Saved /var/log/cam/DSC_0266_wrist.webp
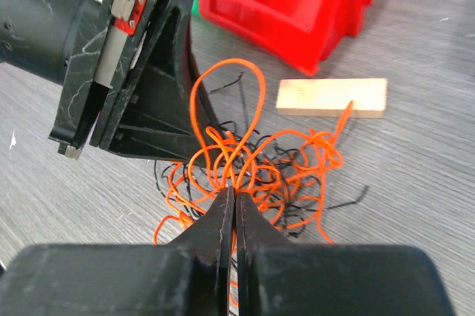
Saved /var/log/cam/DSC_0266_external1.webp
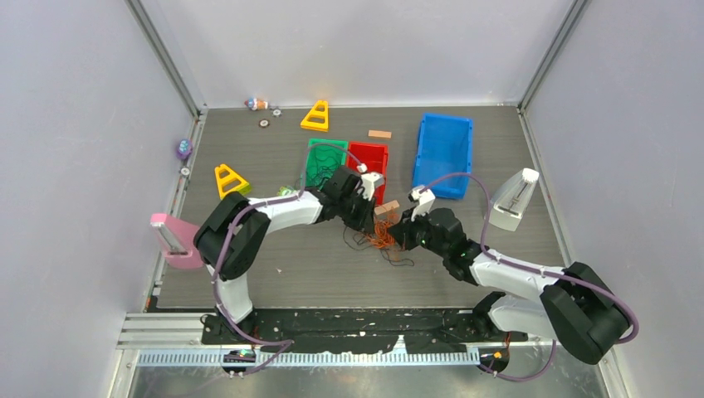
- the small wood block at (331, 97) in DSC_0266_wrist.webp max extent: 7.6 centimetres
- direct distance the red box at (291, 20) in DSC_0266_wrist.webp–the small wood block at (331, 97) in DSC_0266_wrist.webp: 6.0 centimetres
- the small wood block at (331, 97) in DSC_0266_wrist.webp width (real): 2.7 centimetres
